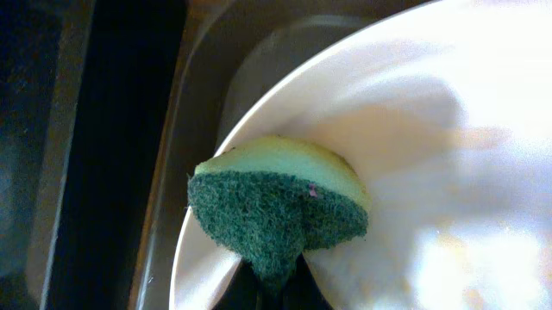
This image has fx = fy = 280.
The estimated distance from the sponge at pixel (276, 214) to pixel (386, 116) is 4.7 cm.
The sponge at pixel (276, 214) lies at roughly 7.9 cm from the camera.
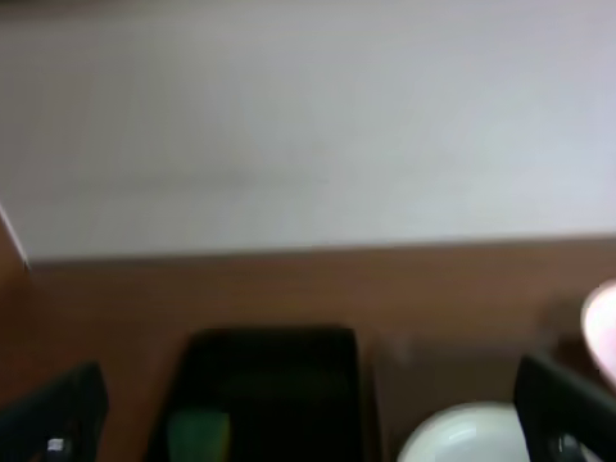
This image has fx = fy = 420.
The estimated distance from pixel (257, 362) to the sponge at pixel (199, 430) is 11.6 cm.
Pixel (82, 36) lies at roughly 52.3 cm from the camera.
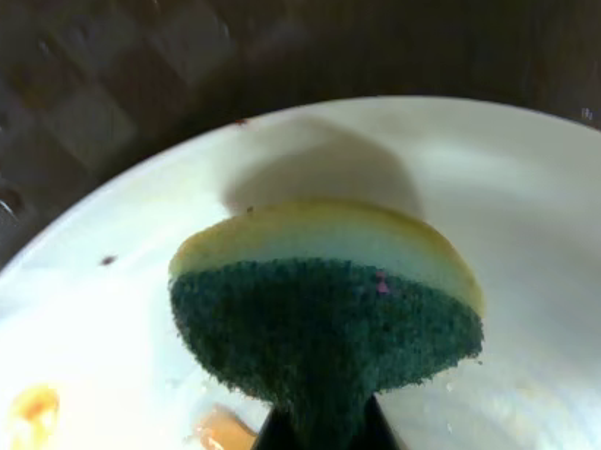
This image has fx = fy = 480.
The estimated distance from the sponge at pixel (328, 319) to pixel (120, 338) is 4.4 cm.
The sponge at pixel (328, 319) lies at roughly 6.7 cm from the camera.
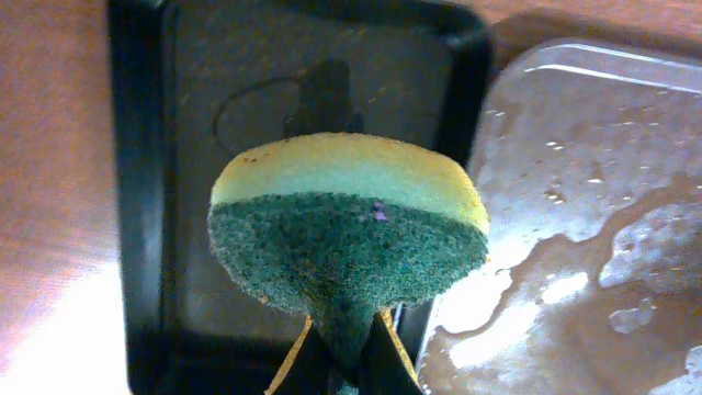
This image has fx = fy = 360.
The estimated distance from pixel (377, 97) to the yellow-and-green sponge at pixel (351, 229) is 16.7 cm.
Pixel (377, 97) lies at roughly 22.3 cm from the camera.
